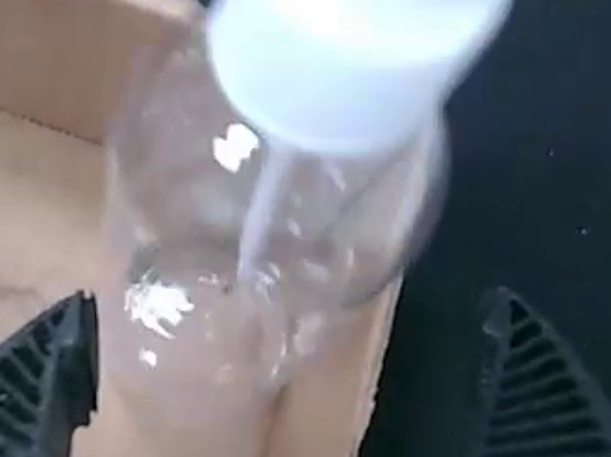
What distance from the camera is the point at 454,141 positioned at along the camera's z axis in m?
0.209

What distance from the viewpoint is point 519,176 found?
8.25 inches

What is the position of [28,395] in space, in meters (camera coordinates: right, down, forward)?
(-0.034, 0.021, 0.102)

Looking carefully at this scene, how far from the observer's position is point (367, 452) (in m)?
0.177

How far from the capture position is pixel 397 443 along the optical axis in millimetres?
179

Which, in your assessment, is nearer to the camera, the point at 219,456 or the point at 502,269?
the point at 219,456

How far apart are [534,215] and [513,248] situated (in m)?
0.011

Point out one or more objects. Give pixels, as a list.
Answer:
- bottle (267, 234)

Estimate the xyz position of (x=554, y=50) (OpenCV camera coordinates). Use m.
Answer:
(0.064, -0.046, 0.226)

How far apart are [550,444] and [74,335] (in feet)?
0.198

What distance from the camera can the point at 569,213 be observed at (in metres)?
0.209

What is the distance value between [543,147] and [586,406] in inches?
4.77

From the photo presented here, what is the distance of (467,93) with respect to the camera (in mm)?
216

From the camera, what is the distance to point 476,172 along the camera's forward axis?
0.207m

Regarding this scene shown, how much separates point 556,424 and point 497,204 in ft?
0.358

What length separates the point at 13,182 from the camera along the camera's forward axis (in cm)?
17.8
